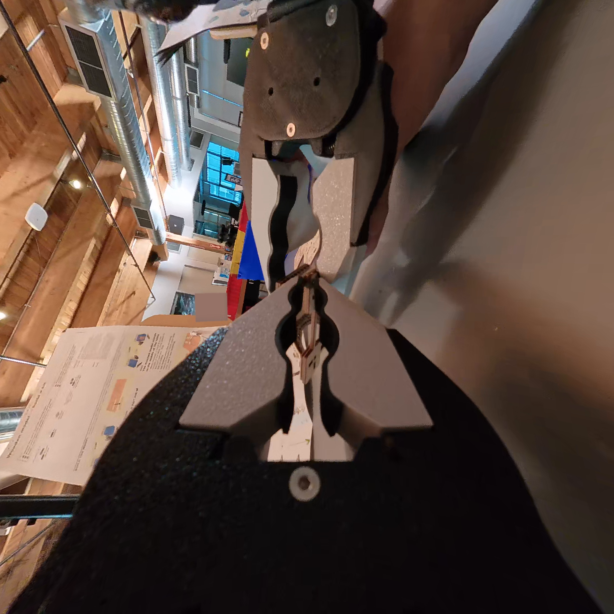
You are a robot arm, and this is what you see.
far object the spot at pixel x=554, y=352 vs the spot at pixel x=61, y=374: spot at pixel x=61, y=374
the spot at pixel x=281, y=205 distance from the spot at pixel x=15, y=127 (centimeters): 479.1
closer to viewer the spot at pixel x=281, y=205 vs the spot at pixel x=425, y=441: spot at pixel x=425, y=441
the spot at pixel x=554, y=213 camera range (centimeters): 9.7
